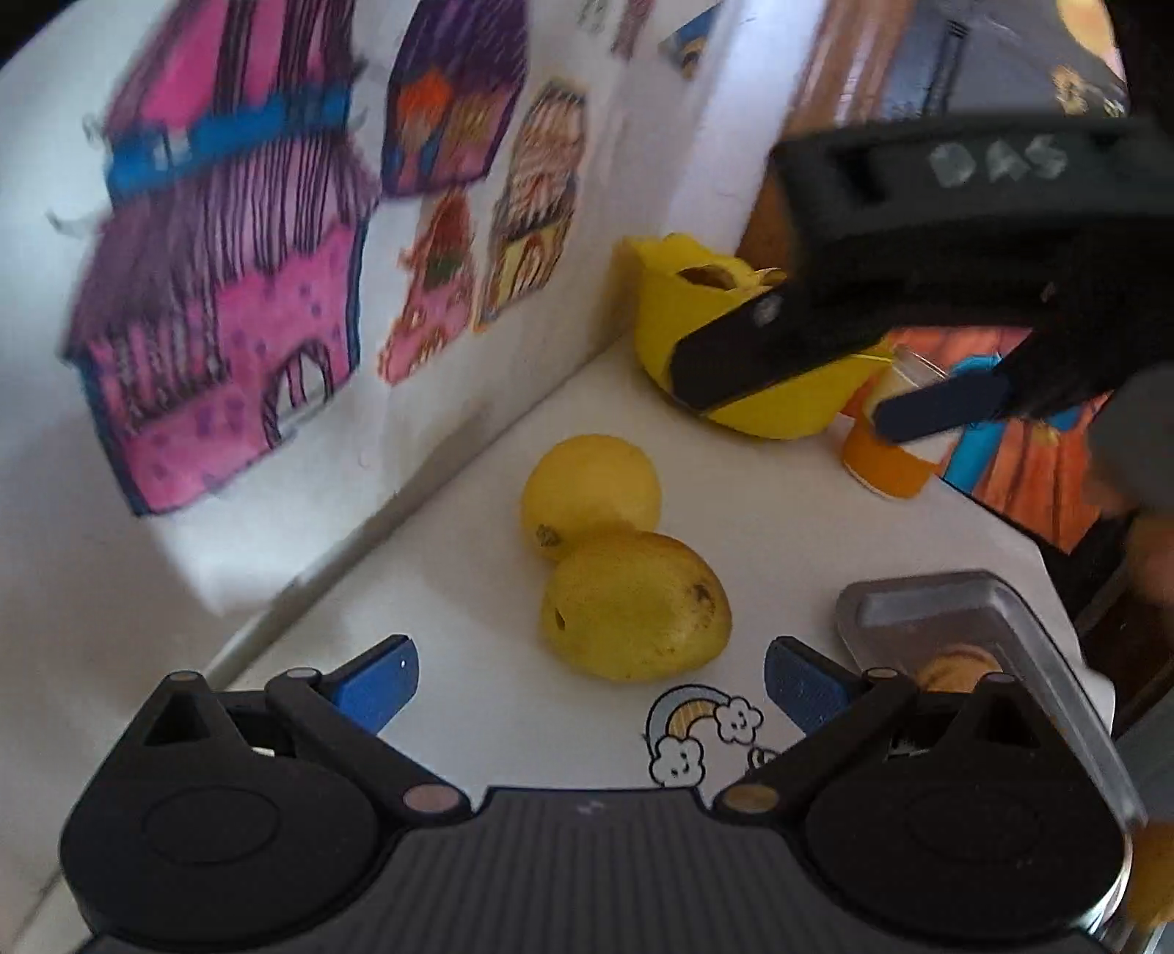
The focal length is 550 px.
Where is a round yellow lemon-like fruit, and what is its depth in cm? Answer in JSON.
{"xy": [591, 494], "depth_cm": 19.2}
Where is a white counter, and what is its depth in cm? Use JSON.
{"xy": [456, 588], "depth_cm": 19.1}
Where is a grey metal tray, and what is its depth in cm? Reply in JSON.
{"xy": [1028, 624], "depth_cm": 27.0}
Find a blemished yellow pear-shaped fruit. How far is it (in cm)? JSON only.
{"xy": [637, 606], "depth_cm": 15.7}
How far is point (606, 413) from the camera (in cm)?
33.0
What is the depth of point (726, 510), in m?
0.288
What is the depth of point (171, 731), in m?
0.067
